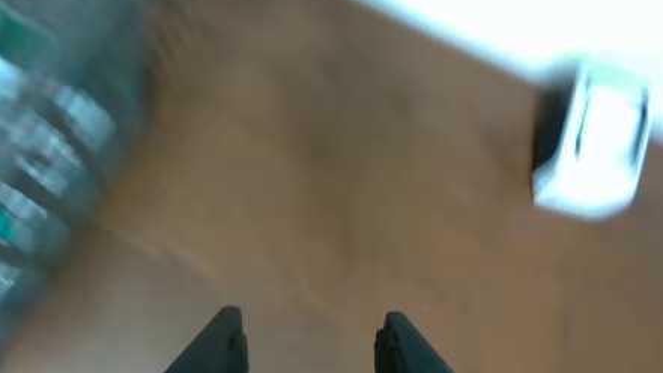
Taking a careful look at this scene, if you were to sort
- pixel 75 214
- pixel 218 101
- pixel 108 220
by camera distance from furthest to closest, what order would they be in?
1. pixel 218 101
2. pixel 108 220
3. pixel 75 214

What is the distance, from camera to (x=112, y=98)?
0.42 metres

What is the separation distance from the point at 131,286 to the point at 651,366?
0.53 meters

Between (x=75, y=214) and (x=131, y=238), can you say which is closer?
(x=75, y=214)

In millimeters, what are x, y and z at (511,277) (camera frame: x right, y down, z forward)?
(187, 94, 519)

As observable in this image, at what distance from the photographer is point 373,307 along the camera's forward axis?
475mm

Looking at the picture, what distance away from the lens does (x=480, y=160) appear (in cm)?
54.7

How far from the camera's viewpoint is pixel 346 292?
473 millimetres

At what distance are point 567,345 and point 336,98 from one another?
13.78 inches

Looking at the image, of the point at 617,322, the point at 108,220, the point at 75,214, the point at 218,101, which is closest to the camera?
the point at 75,214

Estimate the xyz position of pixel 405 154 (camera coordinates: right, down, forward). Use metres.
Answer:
(0.078, -0.035, 0.527)

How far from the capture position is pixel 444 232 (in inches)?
20.24

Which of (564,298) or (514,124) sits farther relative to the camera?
(514,124)

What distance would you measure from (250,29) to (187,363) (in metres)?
0.50

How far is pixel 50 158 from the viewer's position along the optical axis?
391mm

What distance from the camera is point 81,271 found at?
42.2cm

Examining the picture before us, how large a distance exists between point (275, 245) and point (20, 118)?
0.810 ft

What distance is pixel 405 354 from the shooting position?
0.07m

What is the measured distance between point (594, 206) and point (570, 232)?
4.0cm

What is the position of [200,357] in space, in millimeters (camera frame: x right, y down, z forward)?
(-20, 25, 73)

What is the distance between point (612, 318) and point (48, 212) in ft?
1.84

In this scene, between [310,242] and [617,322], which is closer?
[310,242]

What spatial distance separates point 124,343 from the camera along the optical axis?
41.6cm
